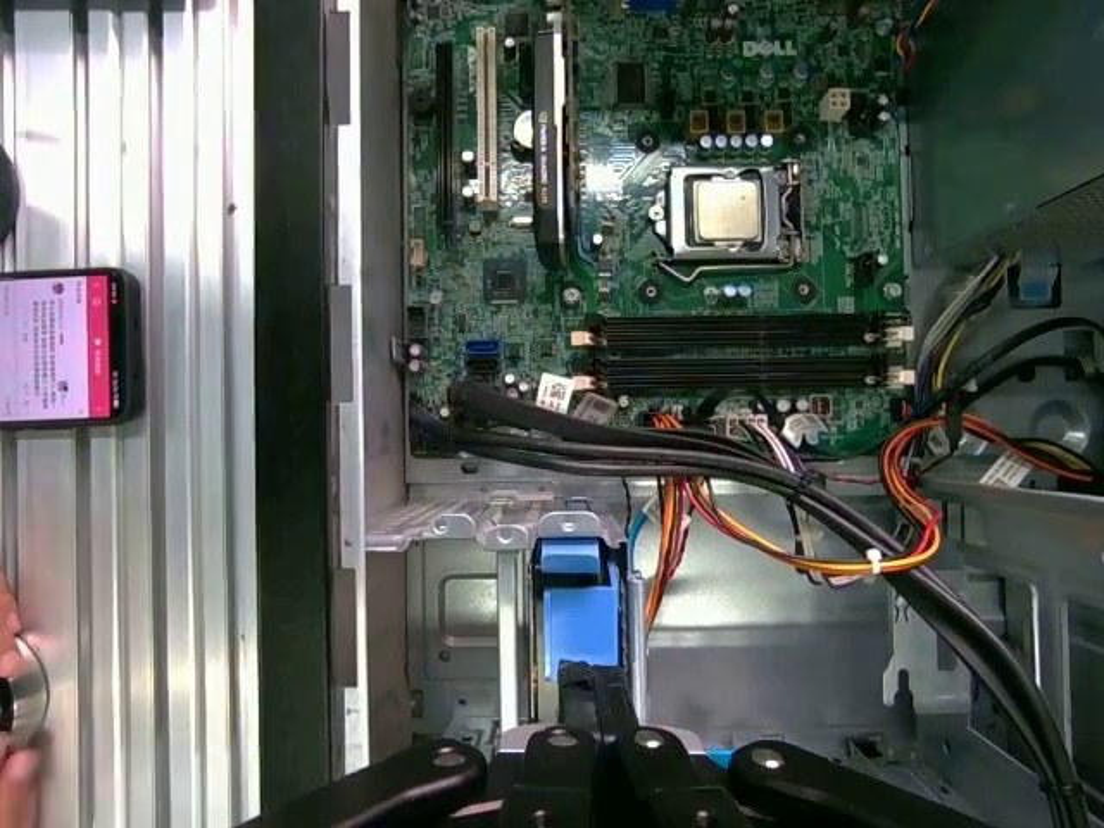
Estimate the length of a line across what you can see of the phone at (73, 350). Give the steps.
True size ≈ 8.0 cm
Opposite edges: (73, 269), (73, 426)
Apparent size = 426 - 269 = 157 px
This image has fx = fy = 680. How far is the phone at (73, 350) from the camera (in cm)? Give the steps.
Distance from the camera = focal length × true size / apparent size = 680 × 8.0 / 157 = 34.6 cm
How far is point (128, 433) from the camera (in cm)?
35.6
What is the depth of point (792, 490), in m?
0.272
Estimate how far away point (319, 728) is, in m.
0.176
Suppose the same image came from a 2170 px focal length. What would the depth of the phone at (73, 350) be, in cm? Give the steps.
Distance from the camera = focal length × true size / apparent size = 2170 × 8.0 / 157 = 110.6 cm
